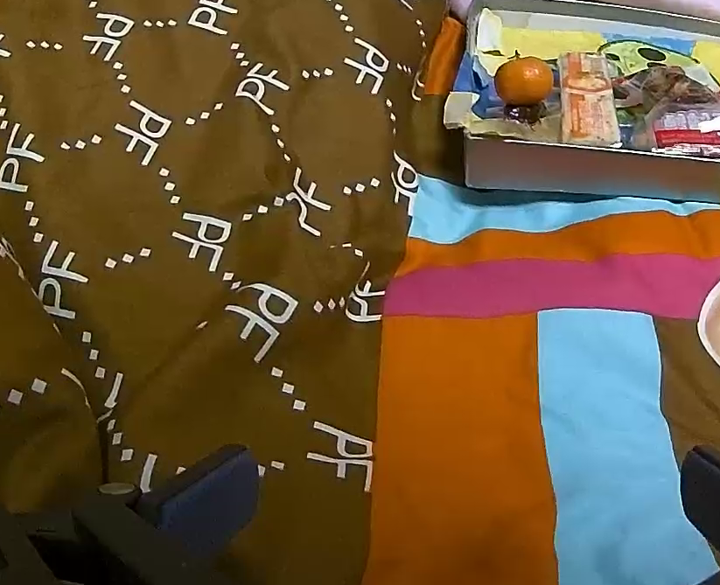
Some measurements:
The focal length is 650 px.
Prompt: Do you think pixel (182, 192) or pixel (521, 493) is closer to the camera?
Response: pixel (521, 493)

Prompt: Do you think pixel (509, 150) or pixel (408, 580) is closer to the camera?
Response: pixel (408, 580)

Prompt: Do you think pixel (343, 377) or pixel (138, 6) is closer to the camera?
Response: pixel (343, 377)

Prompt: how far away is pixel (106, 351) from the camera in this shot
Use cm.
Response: approx. 26.5 centimetres

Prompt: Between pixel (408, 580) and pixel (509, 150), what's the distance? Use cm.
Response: approx. 24.8 centimetres

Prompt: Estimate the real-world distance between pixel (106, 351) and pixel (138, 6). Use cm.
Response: approx. 21.7 centimetres

